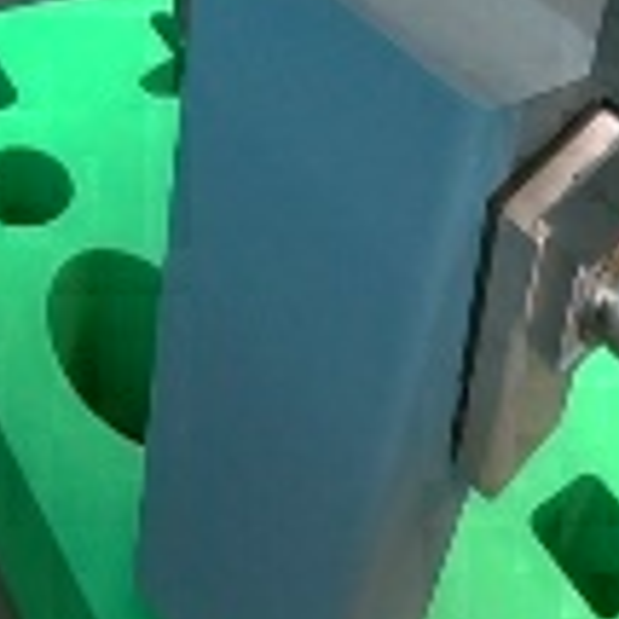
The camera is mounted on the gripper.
Input: Does the spot at pixel (535,373) sit beyond the 7 cm mark from the camera? Yes or no?
Output: Yes.
Input: Does the spot at pixel (54,26) sit beyond the 10 cm mark from the camera? Yes or no?
Output: Yes.
Input: Does the spot at pixel (83,176) sit beyond the 55 cm mark from the camera? Yes or no?
Output: No.
Input: Does the spot at pixel (592,477) sit beyond the 10 cm mark from the camera? Yes or no?
Output: Yes.
Input: Does the spot at pixel (269,89) sit beyond the 20 cm mark from the camera? Yes or no?
Output: No.
Input: Does the spot at pixel (361,89) sit beyond the 8.1 cm mark from the camera? Yes or no?
Output: Yes.
Input: How far does the camera sit from the spot at pixel (83,616)? Use cm. No need to be exact. Number only.
Output: 18
